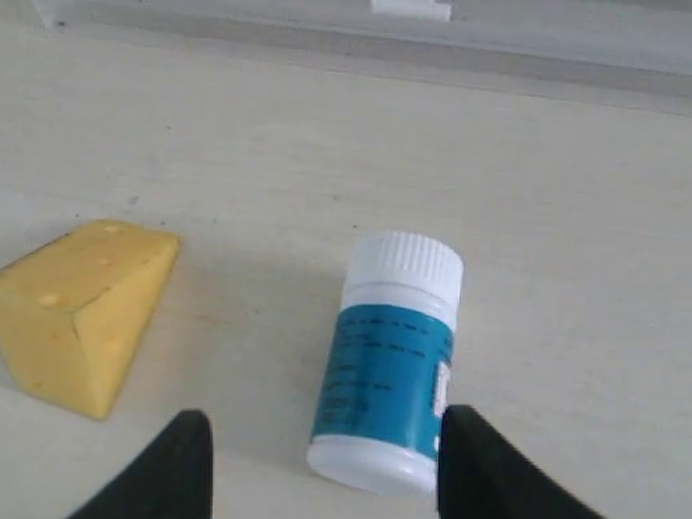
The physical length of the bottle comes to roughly 74 millimetres.
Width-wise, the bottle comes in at 34 millimetres.
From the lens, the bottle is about 170 millimetres away.
